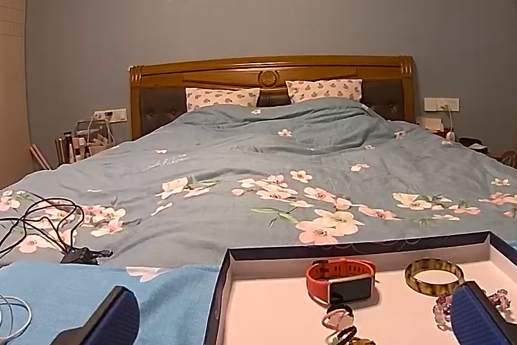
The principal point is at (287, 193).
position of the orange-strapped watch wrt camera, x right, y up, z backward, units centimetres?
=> 2.5, -9.8, -33.6
